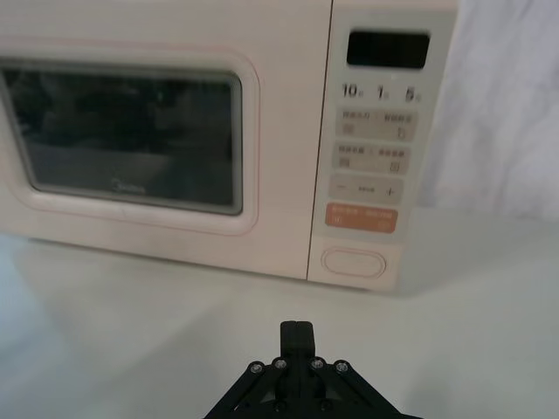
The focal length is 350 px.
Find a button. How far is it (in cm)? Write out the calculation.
Location: (352, 262)
Opposite edges: (321, 258), (385, 267)
Size in the image = √((385 − 321)² + (267 − 258)²) = 65 px
Real size ≈ 5.7 cm
Distance from the camera = focal length × real size / size in the image = 350 × 5.7 / 65 = 30.7 cm
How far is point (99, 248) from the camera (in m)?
0.384
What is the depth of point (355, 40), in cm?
23.2
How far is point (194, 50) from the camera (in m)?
0.255
